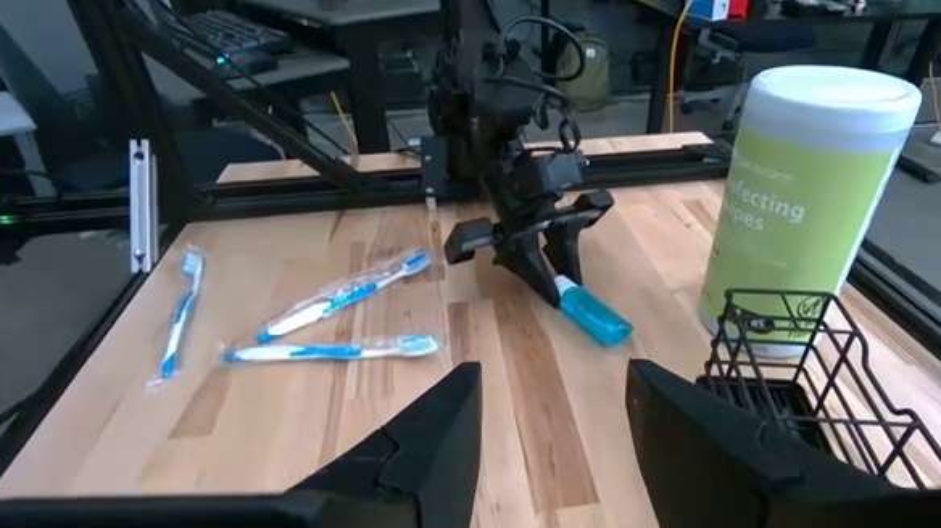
Q1. Would the blue bottle at (587,311) survive a crop that discards everything to the left of the gripper?
A) yes
B) no
A1. A) yes

Q2. Would moving the gripper left in the camera's view bring it closer to the blue bottle at (587,311)?
A) no
B) yes
A2. A) no

